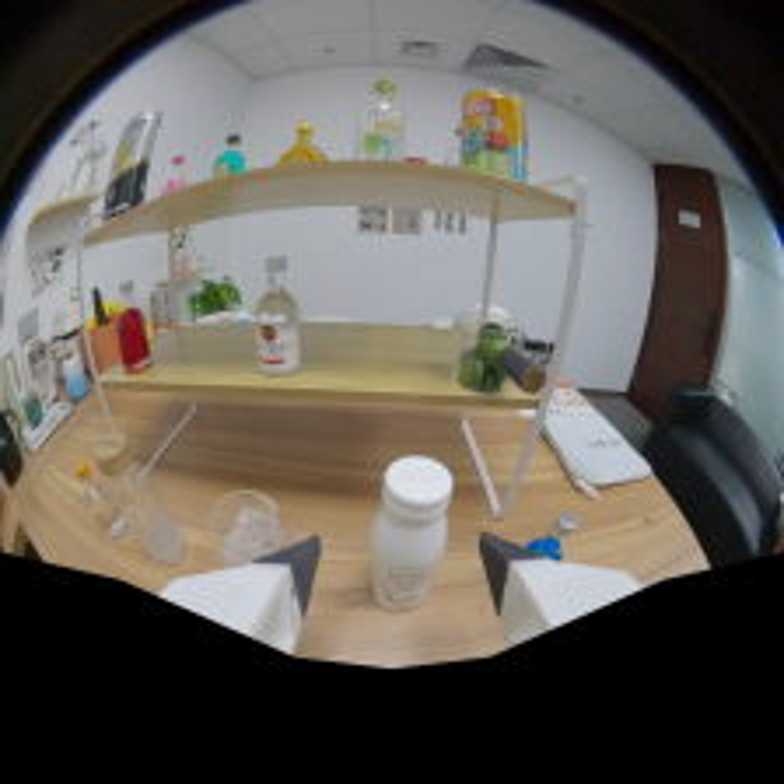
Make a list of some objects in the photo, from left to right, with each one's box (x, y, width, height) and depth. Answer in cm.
wooden two-tier shelf: [84, 161, 504, 357]; 28.3 cm
glass jar: [126, 462, 60, 102]; 19.3 cm
clear glass bowl: [206, 490, 88, 77]; 22.4 cm
clear glass liquor bottle: [256, 256, 45, 118]; 22.5 cm
white plastic bottle: [371, 455, 81, 157]; 16.1 cm
glass jar: [452, 304, 70, 88]; 24.2 cm
blue plastic object: [525, 536, 39, 24]; 21.1 cm

